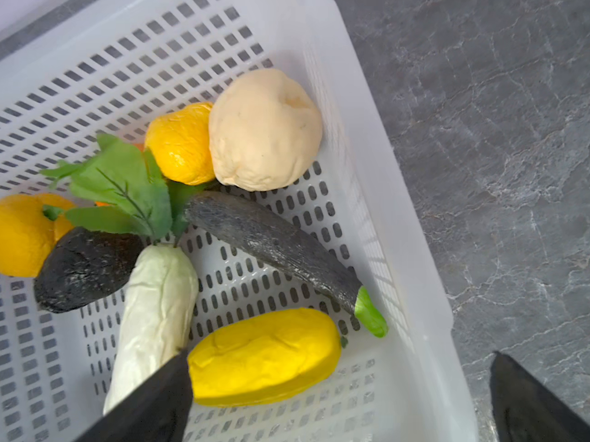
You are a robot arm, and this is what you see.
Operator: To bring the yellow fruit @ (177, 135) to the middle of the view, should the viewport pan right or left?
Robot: left
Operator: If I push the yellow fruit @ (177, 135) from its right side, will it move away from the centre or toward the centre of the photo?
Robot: away from the centre
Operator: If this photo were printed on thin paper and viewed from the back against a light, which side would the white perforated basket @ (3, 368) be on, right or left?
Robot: right
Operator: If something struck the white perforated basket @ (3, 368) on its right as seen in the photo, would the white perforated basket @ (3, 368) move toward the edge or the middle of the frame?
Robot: the edge
